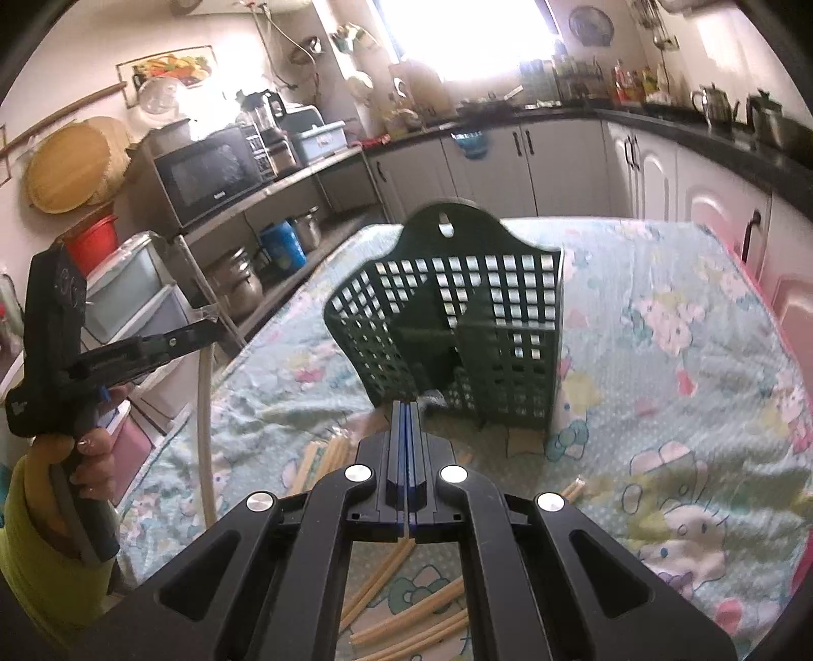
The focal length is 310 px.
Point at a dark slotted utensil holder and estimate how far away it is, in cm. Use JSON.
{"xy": [413, 338], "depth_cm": 21.7}
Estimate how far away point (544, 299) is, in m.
0.225
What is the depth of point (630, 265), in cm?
33.9
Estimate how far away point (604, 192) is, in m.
1.207
